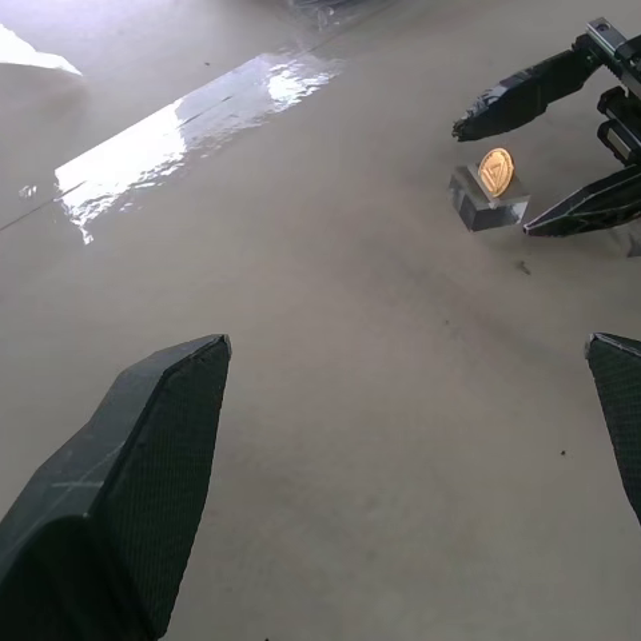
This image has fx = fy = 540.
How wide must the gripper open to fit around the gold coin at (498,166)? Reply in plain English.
The gold coin at (498,166) is approximately 18 mm in width.
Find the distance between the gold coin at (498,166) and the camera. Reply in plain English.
From where the picture was taken, the gold coin at (498,166) is about 250 mm away.
